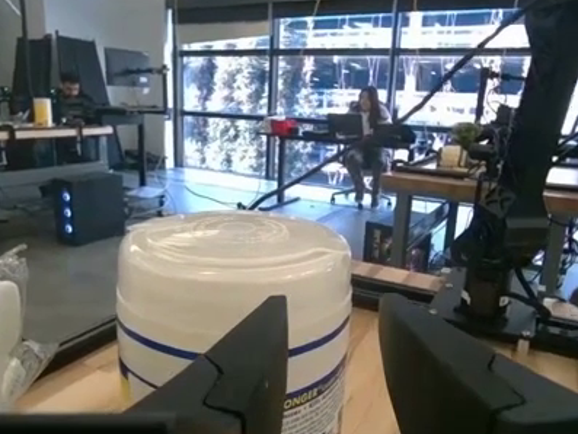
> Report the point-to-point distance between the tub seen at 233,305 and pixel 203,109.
18.0ft
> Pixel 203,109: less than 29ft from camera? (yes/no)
yes
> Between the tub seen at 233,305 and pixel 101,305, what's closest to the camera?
the tub seen at 233,305
